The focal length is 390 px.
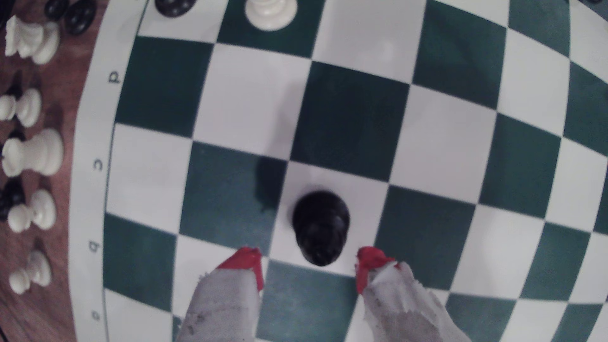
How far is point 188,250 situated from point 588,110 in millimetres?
191

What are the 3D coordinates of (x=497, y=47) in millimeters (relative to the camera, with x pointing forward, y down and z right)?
(137, -54, 74)

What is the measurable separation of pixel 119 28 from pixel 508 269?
199 millimetres

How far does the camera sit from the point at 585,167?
0.143m

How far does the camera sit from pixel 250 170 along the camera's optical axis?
0.466ft

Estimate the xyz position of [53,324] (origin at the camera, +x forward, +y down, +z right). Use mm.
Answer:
(151, 82, -150)

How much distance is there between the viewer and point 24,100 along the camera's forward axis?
0.127m

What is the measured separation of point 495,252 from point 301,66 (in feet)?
0.356

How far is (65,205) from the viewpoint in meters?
0.143

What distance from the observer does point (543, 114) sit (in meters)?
0.140

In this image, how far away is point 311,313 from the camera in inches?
5.88

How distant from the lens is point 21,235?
145 millimetres

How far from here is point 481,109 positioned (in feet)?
0.460

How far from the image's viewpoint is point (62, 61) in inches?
5.32

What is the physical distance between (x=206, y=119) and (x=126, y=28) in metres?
0.057

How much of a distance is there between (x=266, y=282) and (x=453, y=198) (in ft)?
0.263

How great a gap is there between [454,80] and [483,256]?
72 millimetres

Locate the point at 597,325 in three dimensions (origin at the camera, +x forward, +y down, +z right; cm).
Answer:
(15.5, 8.9, 16.8)
